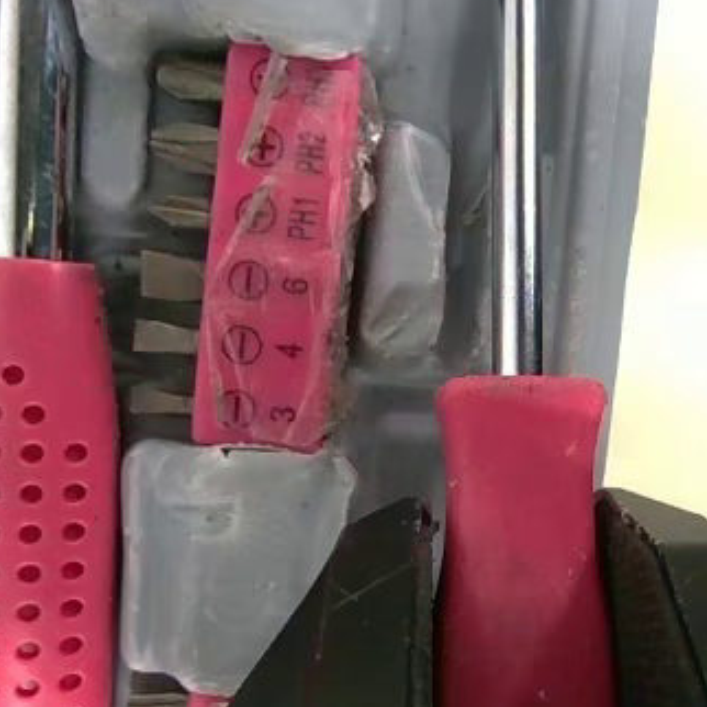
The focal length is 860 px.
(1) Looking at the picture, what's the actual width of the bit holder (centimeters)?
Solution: 1.7cm
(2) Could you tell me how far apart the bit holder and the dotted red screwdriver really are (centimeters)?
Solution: 5.1cm
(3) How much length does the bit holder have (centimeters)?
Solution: I'd put the bit holder at 4.6cm.
